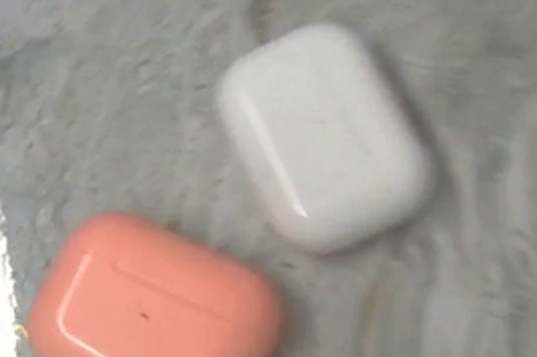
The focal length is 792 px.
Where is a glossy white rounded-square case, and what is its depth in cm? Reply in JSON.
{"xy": [322, 134], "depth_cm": 20.1}
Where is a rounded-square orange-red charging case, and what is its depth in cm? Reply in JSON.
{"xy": [152, 325], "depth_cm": 18.9}
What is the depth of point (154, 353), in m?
0.187
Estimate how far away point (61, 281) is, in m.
0.193
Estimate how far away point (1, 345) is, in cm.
20.9
